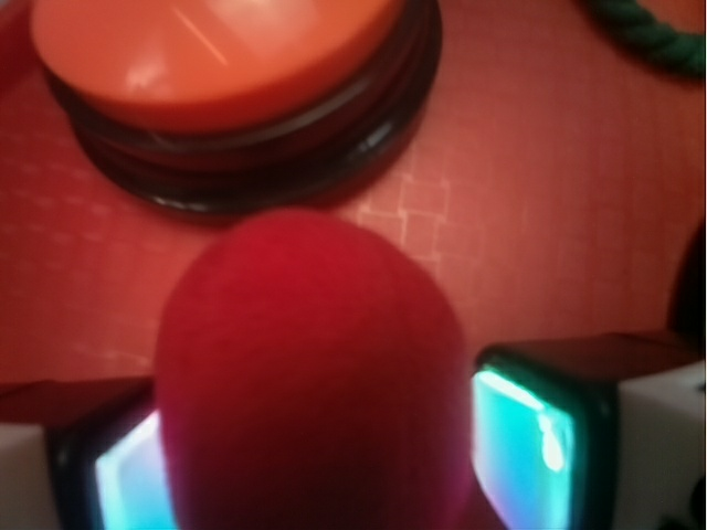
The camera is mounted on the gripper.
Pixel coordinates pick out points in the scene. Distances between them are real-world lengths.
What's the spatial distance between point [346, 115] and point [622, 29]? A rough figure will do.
Close to 8 cm.
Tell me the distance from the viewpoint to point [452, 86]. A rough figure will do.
That's 8 cm.
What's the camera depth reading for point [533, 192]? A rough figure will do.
Somewhere near 8 cm.
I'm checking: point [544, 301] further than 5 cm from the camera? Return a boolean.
true
